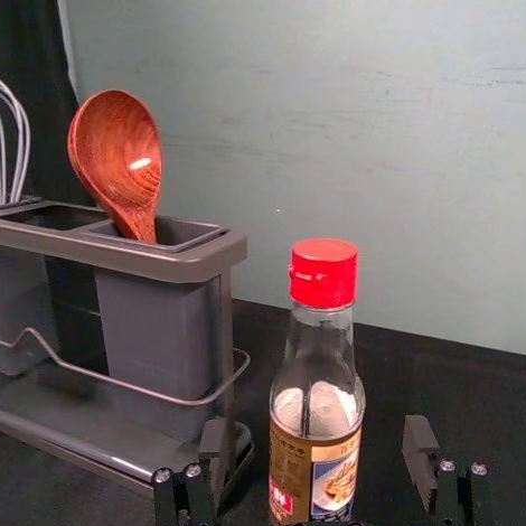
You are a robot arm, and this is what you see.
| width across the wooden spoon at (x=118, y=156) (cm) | 5.2 |
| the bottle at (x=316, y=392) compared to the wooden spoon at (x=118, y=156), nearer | bottle |
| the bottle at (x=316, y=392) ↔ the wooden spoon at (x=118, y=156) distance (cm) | 17.8 |
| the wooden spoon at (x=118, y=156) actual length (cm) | 7.6 |
